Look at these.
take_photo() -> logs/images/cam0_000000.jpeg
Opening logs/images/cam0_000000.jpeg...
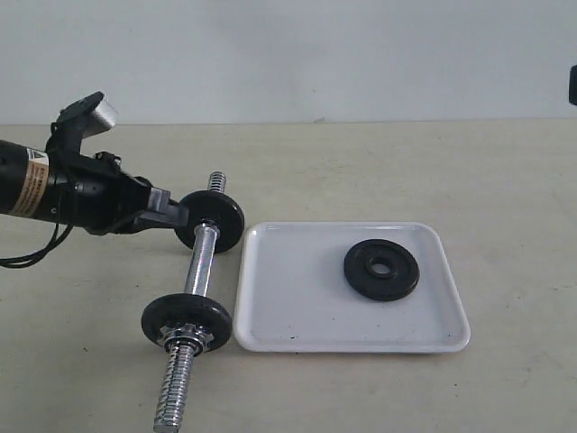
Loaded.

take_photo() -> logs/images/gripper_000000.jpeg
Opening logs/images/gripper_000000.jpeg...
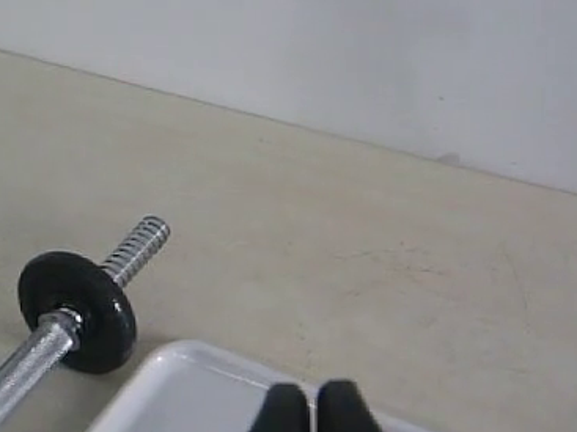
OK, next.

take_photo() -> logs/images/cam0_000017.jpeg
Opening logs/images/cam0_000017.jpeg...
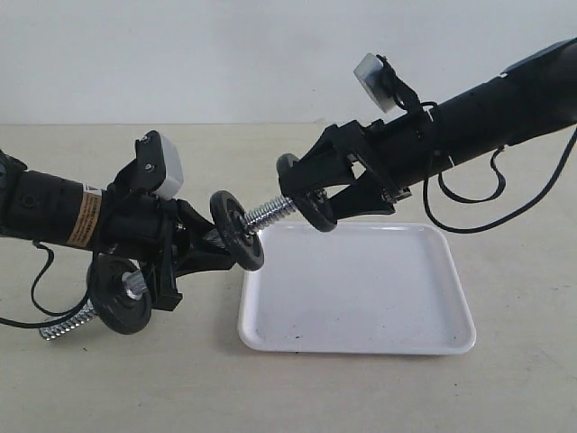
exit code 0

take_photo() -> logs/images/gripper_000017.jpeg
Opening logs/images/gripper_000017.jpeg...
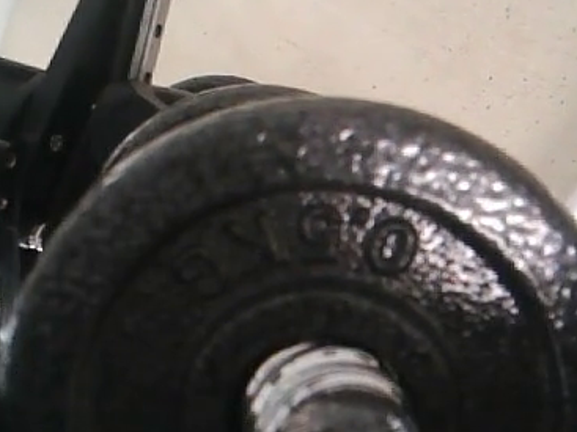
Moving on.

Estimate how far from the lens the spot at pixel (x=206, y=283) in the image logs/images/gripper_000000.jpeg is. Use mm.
620 mm.
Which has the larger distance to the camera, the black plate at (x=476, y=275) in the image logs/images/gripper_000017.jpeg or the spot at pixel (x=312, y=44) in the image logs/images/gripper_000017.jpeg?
That would be the spot at pixel (x=312, y=44) in the image logs/images/gripper_000017.jpeg.
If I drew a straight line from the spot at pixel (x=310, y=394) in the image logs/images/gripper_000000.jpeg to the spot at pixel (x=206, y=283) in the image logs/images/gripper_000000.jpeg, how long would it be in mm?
It comes to 516 mm.
